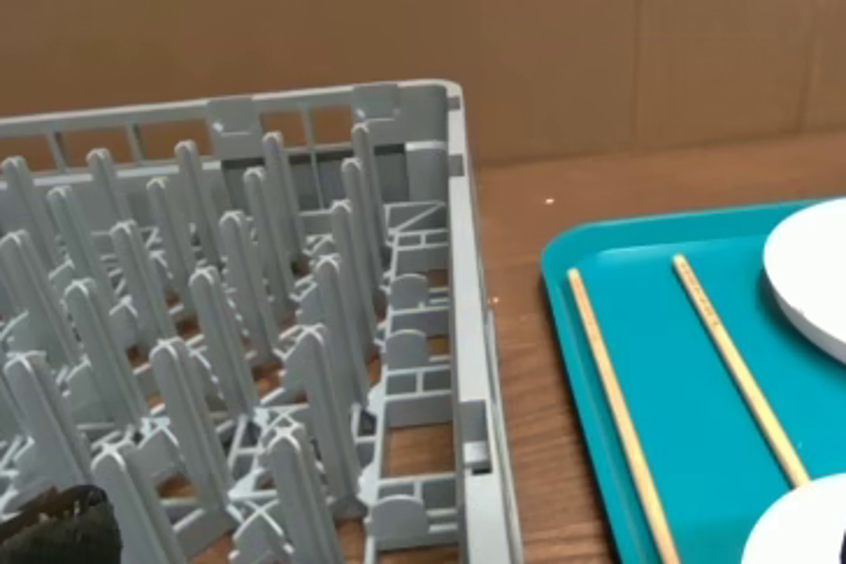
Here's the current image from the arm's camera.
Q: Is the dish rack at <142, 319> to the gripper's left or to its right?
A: left
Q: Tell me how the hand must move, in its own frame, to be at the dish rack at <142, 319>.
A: left: 6.8 in; down: 4.8 in; forward: 10.1 in
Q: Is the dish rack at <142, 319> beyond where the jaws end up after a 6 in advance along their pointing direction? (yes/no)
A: yes
